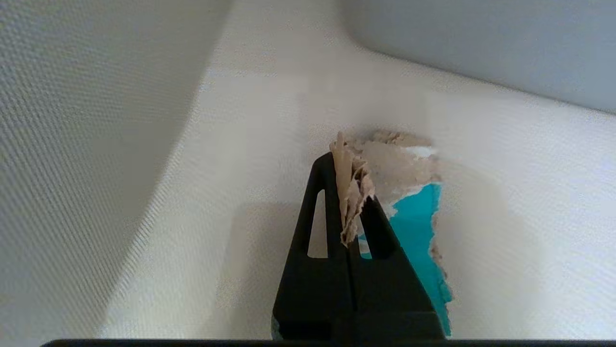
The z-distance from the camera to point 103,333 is 0.14 meters.
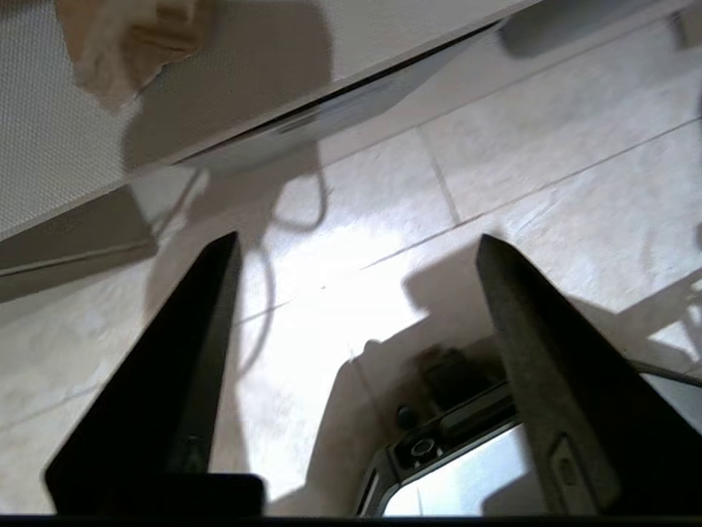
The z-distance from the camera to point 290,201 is 0.66 meters.
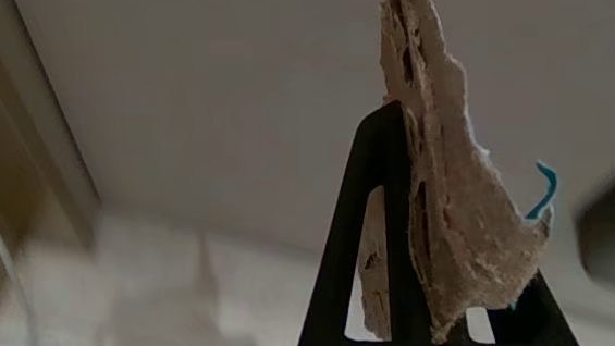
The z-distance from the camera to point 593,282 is 0.78 meters.
